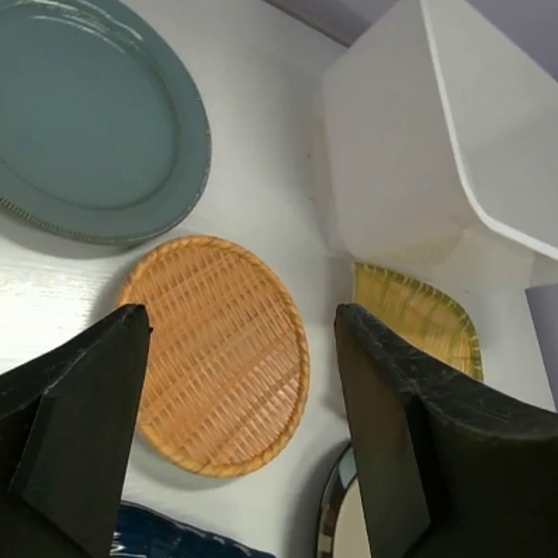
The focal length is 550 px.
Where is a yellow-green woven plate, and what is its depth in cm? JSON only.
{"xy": [405, 302], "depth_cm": 57.7}
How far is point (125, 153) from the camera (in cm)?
41.7
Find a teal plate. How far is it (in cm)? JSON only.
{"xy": [68, 108], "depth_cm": 39.5}
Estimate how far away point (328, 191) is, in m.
0.560
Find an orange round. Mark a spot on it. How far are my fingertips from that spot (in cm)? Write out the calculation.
Where the fingertips would meet: pixel (239, 314), depth ≈ 14.9 cm
Orange round: pixel (224, 397), depth ≈ 40.3 cm
Ahead = object depth - fingertip depth = 40.3 - 14.9 = 25.4 cm
Right of the fingertips ≈ -2.1 cm
Down from the fingertips ≈ 8.9 cm
Total distance = √(ahead² + right² + down²) = √(25.4² + (-2.1)² + 8.9²) = 27.0 cm
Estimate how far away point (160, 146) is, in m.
0.440
